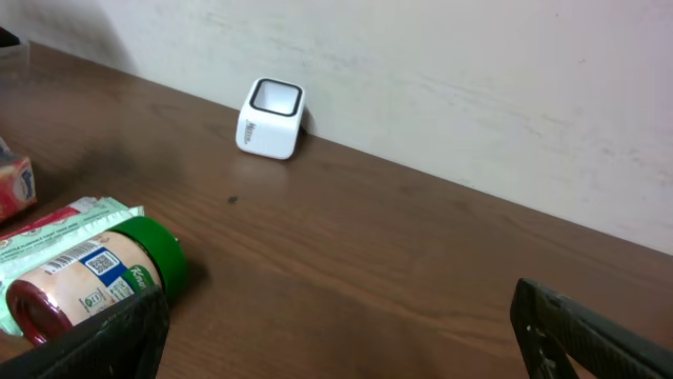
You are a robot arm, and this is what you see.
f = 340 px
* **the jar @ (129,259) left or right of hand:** left
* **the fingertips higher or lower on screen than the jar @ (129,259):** lower
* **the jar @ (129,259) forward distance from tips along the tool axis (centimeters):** 11
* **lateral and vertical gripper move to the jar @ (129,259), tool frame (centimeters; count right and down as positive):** [-13, 6]
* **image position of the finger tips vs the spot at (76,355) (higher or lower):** higher
